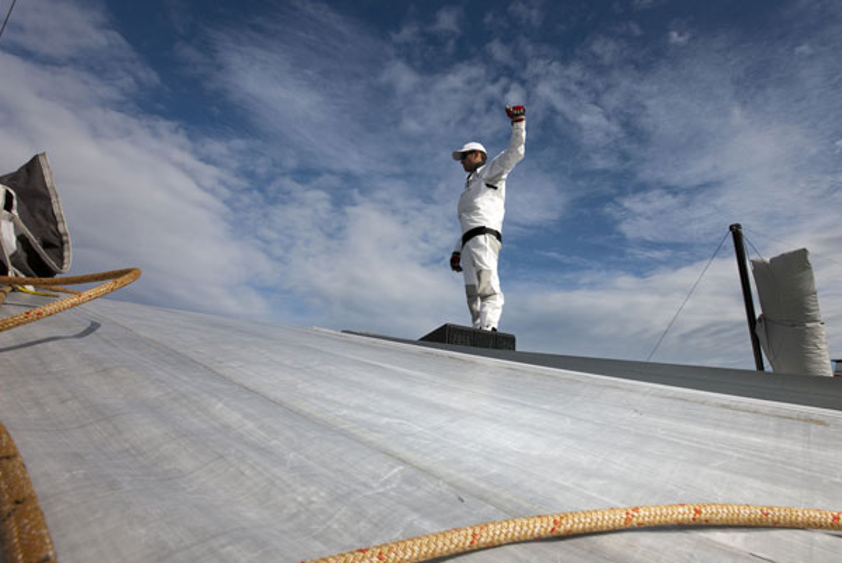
The real-world distance between the spot at pixel <39, 260> and the dark platform block at pixel <470, 337> is approximately 9.2ft.
Relative to the camera, the dark platform block at pixel <470, 337> sits at a depth of 12.9ft.
In this photo, of the man in white overalls at pixel <484, 221> and the spot at pixel <39, 260>, the one closer to the camera is the spot at pixel <39, 260>.
